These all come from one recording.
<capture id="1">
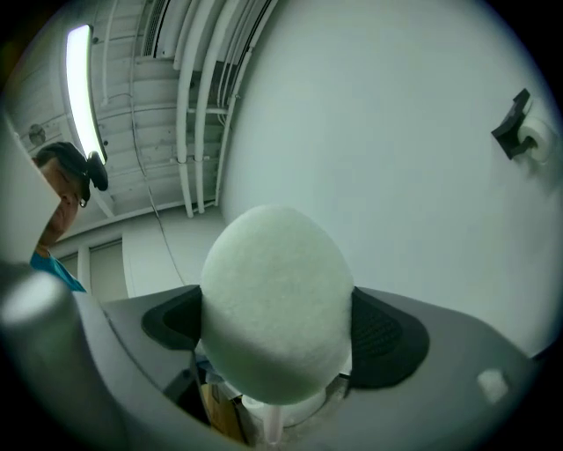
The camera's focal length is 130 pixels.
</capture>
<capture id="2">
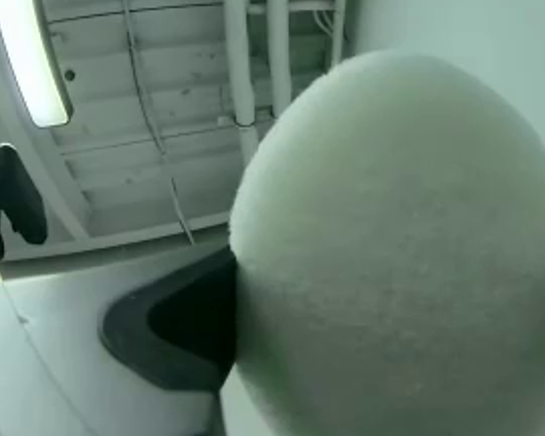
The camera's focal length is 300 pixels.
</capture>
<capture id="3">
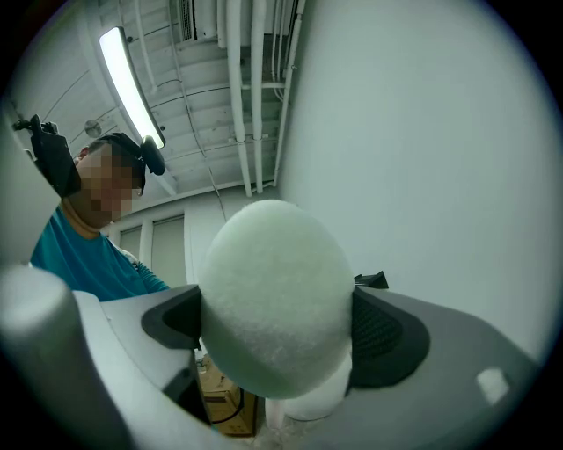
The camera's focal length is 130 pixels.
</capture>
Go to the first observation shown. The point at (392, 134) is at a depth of 30.5 cm.
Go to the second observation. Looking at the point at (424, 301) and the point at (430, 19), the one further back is the point at (430, 19).
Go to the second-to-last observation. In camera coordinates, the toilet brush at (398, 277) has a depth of 8.1 cm.
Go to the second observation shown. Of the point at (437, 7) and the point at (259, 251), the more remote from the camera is the point at (437, 7).
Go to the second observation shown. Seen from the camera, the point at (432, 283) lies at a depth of 7.8 cm.
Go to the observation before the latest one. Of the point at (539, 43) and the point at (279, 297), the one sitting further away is the point at (539, 43).
